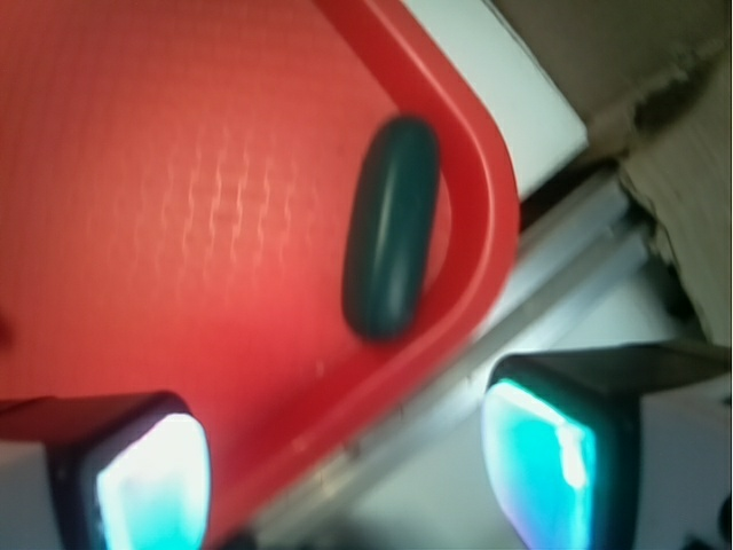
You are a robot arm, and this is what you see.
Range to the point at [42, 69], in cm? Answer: 13.1
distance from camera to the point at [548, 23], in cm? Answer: 13.3
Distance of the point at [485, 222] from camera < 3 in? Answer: nope
